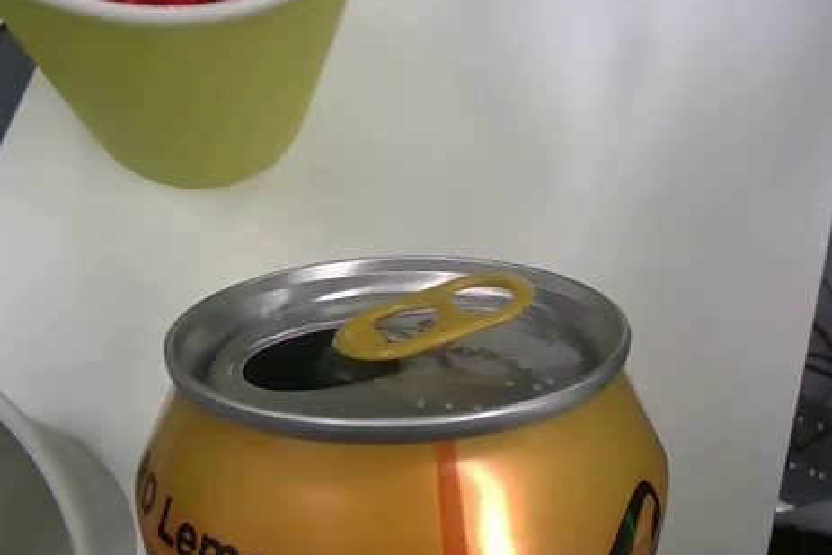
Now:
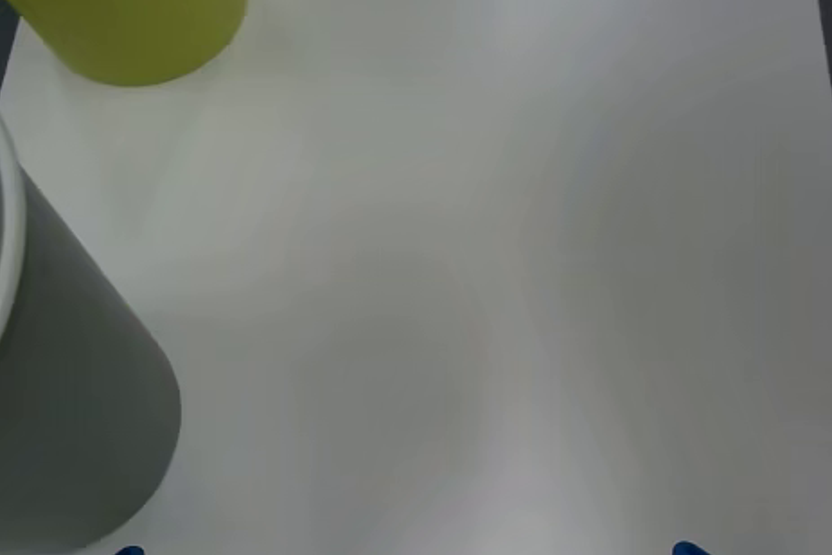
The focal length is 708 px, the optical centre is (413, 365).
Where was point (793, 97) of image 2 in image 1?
[761, 394]
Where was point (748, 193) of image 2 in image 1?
[698, 478]
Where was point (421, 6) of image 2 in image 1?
[470, 189]
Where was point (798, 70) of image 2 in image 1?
[774, 369]
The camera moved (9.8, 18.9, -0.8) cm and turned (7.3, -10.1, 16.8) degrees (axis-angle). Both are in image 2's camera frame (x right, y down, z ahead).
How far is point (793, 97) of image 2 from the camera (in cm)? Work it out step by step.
Match in image 1: (761, 394)
Lens distortion: small
With the camera's turn undone = (761, 394) rotated by (-7.3, 10.1, -16.8) degrees = (939, 358)
Disparity in y = 358 − 97 = 261 px
Pixels from centre = 358 − 365 = -7 px
Depth = (focal length × move down − pixels from centre × move ahead) / disparity = (708 × 18.9 − (-7) × (-0.8)) / 261 = (13381.2 − 5.6) / 261 = 13375.6 / 261 = 51.2 cm
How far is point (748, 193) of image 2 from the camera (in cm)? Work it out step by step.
Match in image 1: (698, 478)
Lens distortion: small
With the camera's turn undone = (698, 478) rotated by (-7.3, 10.1, -16.8) degrees = (901, 469)
Disparity in y = 469 − 193 = 276 px
Pixels from centre = 469 − 365 = 104 px
Depth = (focal length × move down − pixels from centre × move ahead) / disparity = (708 × 18.9 − 104 × (-0.8)) / 276 = (13381.2 − (-83.2)) / 276 = 13464.4 / 276 = 48.8 cm
